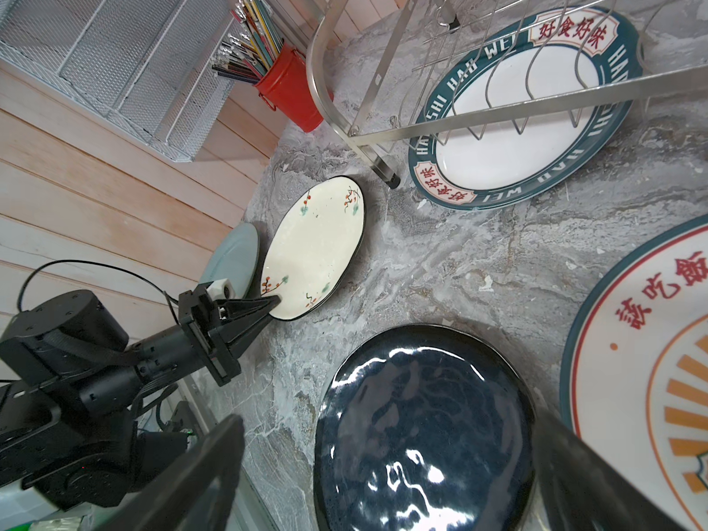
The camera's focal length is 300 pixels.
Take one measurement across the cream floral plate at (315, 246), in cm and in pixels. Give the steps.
Actual span ≈ 19.6 cm
Edge pixels: (273, 316), (351, 179)
Apparent span = √((351 - 273)² + (316 - 179)²) = 158 px
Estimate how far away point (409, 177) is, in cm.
35.2
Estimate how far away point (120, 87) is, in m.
0.48
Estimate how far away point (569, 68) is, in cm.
25.7
